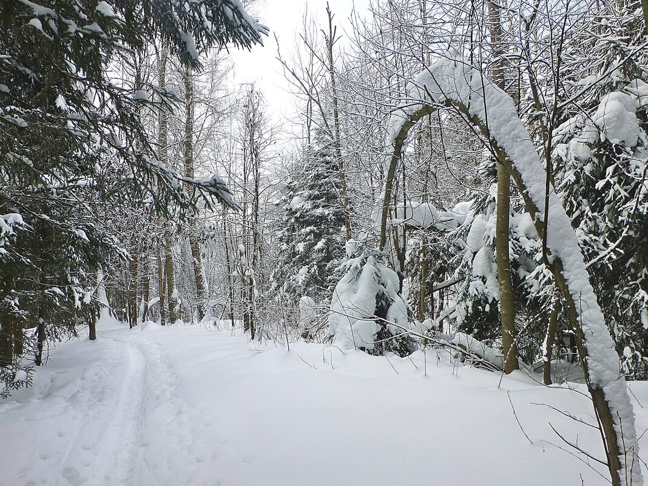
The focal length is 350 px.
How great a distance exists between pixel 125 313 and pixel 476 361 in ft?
84.3

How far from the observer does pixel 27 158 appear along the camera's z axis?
364cm

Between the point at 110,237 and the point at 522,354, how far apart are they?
22.9ft

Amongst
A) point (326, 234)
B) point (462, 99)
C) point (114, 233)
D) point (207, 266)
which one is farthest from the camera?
point (207, 266)

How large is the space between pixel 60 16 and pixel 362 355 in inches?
173

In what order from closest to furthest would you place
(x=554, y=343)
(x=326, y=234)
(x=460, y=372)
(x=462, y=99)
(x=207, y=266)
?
(x=462, y=99)
(x=460, y=372)
(x=554, y=343)
(x=326, y=234)
(x=207, y=266)

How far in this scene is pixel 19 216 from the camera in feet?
13.7

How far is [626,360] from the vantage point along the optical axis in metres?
3.77

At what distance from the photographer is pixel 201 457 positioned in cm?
312

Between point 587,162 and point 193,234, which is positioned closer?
point 587,162

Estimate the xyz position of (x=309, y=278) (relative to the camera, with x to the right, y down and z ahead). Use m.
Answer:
(-0.54, 1.28, 12.86)

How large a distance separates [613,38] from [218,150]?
12.9m

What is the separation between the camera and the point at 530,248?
4348 millimetres

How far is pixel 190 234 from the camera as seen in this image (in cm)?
1355

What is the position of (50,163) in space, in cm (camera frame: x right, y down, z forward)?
(-298, -87, 387)

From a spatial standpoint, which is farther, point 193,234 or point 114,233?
point 193,234

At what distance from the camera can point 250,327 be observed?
10.1m

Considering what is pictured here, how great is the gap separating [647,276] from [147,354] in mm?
9863

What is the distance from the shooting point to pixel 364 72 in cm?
681

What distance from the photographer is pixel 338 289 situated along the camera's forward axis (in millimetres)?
5016

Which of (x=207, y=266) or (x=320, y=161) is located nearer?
(x=320, y=161)

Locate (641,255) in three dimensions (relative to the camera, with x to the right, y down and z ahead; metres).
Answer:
(3.23, 0.12, 3.60)

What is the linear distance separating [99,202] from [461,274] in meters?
5.60
